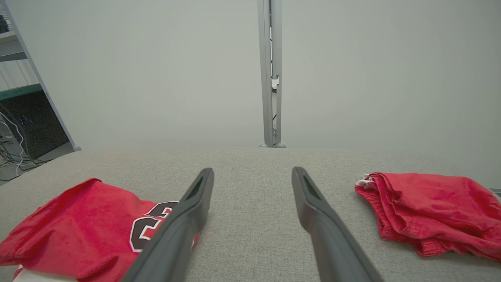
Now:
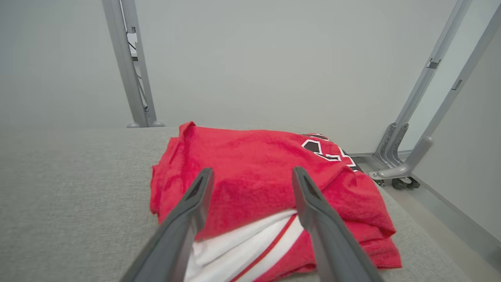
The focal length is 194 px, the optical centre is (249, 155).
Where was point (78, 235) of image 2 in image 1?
[278, 209]
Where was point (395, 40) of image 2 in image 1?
out of view
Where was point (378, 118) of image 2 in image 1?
out of view
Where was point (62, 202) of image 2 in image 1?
[260, 190]
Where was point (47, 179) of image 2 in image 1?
[245, 176]
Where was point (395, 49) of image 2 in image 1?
out of view
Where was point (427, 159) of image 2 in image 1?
out of view
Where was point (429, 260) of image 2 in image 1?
out of view
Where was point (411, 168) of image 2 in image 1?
out of view
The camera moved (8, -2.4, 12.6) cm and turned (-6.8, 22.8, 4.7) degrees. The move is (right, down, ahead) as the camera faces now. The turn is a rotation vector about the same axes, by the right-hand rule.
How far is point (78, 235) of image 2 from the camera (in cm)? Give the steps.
Same point in image 1: (278, 209)
Lens distortion: small
Without the rotation = (278, 209) rotated by (6.8, -22.8, -4.7) degrees = (203, 186)
Parallax in x = 203 - 78 = 125 px
Pixels from centre = 203 - 249 = -46 px
Depth = (focal length * move right - pixels from centre * move ahead) / parallax = (194 * 8 - (-46) * 12.6) / 125 = (1552 - (-579.6)) / 125 = 2131.6 / 125 = 17.1 cm
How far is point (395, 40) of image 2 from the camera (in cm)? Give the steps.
Same point in image 1: out of view, so can't triangulate
Depth by eye: about 59.5 cm
